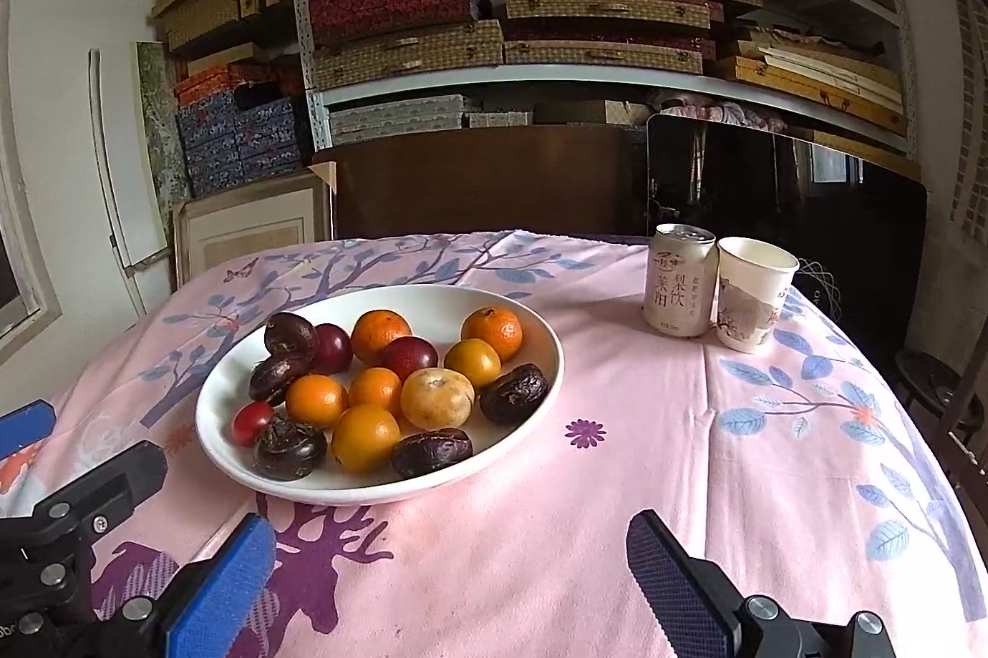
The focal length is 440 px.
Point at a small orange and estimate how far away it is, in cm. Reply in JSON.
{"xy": [495, 322], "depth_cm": 31.0}
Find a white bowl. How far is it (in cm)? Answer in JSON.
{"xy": [435, 313], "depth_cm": 38.6}
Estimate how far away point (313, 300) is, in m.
0.48
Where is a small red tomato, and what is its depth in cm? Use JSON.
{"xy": [248, 423], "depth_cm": 25.5}
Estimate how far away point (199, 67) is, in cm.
106.1
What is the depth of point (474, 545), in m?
0.21
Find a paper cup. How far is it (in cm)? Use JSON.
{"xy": [757, 271], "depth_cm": 26.6}
